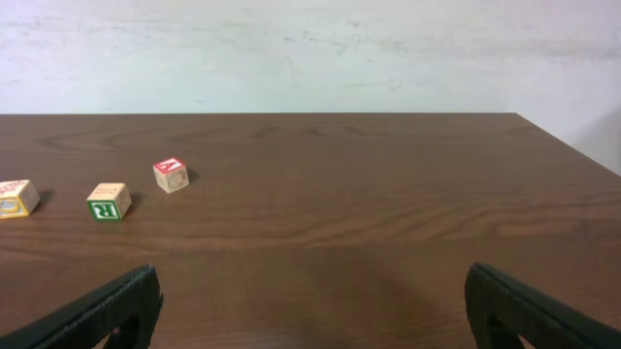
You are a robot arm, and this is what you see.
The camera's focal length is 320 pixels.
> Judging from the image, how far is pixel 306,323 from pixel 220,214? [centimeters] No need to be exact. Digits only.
16
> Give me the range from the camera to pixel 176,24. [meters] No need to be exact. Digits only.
0.54
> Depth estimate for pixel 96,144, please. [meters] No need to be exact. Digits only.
0.49
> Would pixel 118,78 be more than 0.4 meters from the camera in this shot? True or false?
True
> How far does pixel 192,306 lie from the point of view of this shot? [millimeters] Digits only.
269
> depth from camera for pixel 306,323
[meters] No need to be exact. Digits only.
0.26
